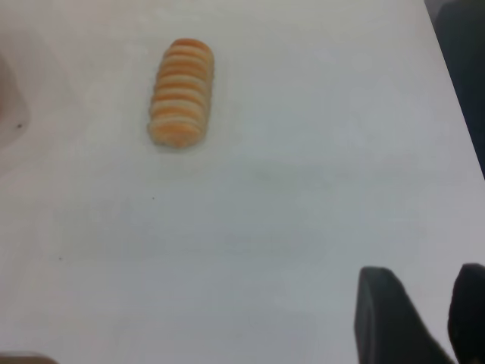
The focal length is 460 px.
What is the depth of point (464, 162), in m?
0.518
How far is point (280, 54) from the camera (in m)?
0.594
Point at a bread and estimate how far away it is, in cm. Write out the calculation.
Pixel: (180, 92)
Endpoints: (154, 88), (210, 98)
Apparent size = √((210 - 154)² + (98 - 88)²) = 57 px
Real size ≈ 6.4 cm
Depth = focal length · real size / apparent size = 460 · 6.4 / 57 = 51.6 cm
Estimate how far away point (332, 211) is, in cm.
47.9
